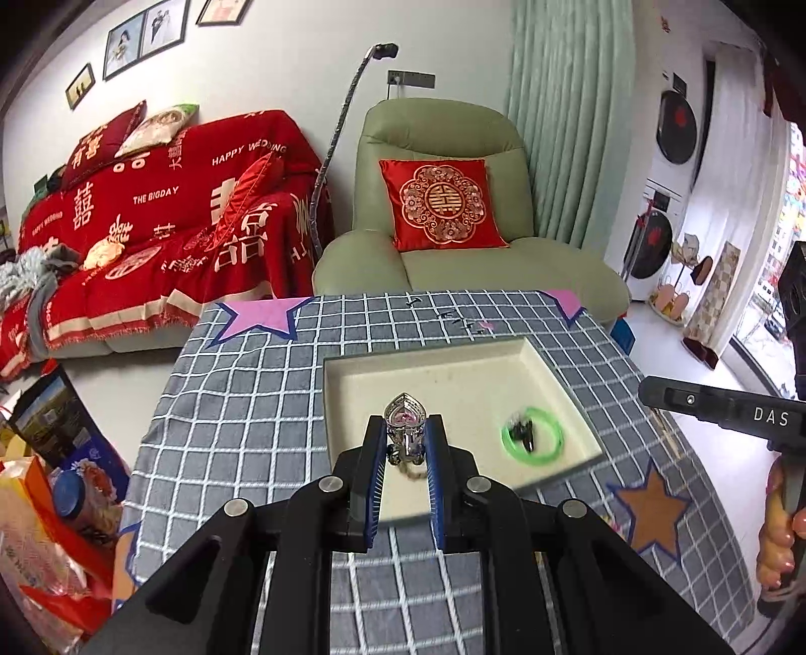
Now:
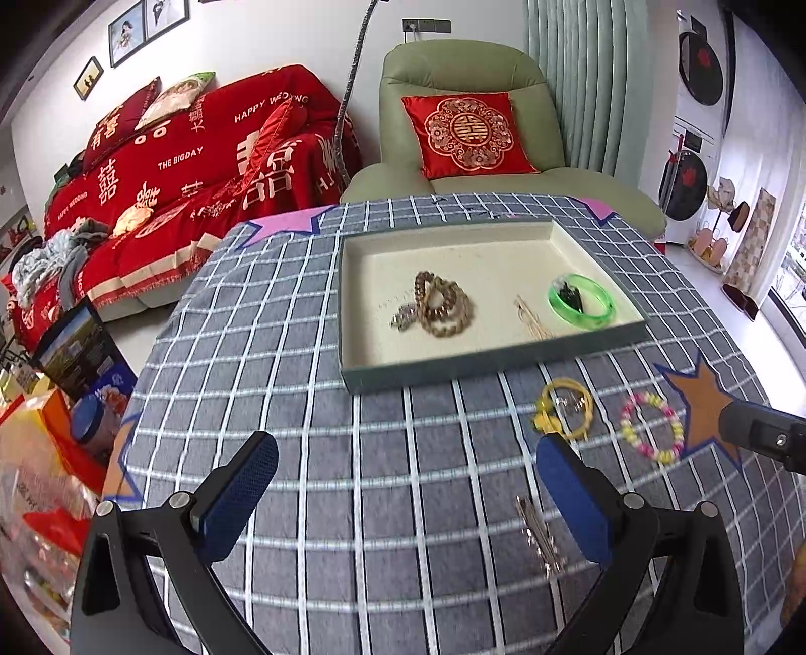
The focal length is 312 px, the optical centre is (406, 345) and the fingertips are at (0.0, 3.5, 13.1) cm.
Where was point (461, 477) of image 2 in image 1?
[440, 599]
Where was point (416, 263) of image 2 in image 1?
[393, 384]
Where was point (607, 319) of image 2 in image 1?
[555, 458]
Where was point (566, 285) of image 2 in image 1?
[520, 421]
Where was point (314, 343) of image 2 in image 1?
[303, 477]
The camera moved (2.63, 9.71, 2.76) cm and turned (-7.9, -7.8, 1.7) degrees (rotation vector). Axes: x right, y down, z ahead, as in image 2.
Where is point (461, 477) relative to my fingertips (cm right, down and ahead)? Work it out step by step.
Same point in image 1: (440, 599)
Lens distortion: too large to triangulate
Depth ≈ 19.2 cm
Right of the camera ≈ 3.6 cm
Down from the camera ≈ 8.8 cm
From the fingertips = (right, down, depth) - fingertips = (3.6, 8.8, 19.2) - (0.0, 3.5, 13.1) = (3.6, 5.3, 6.1) cm
Between the fingers? no
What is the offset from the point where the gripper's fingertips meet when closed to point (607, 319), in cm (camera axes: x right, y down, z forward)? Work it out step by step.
Same point in image 1: (555, 458)
Lens distortion: too large to triangulate
Depth ≈ 27.0 cm
Right of the camera ≈ 20.5 cm
Down from the camera ≈ -2.6 cm
From the fingertips = (right, down, depth) - fingertips = (20.5, -2.6, 27.0) - (0.0, 3.5, 13.1) = (20.5, -6.1, 13.9) cm
Between the fingers? no
